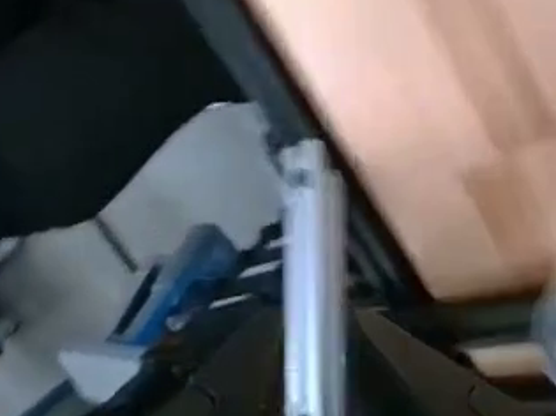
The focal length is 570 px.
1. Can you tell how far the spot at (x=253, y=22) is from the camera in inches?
I'd say 11 inches.
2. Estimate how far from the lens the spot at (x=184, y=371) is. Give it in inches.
The spot at (x=184, y=371) sits about 18 inches away.
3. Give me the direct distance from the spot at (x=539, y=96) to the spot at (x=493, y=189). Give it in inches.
~2 inches
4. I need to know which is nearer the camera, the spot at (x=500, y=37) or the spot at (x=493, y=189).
The spot at (x=500, y=37), it seems.
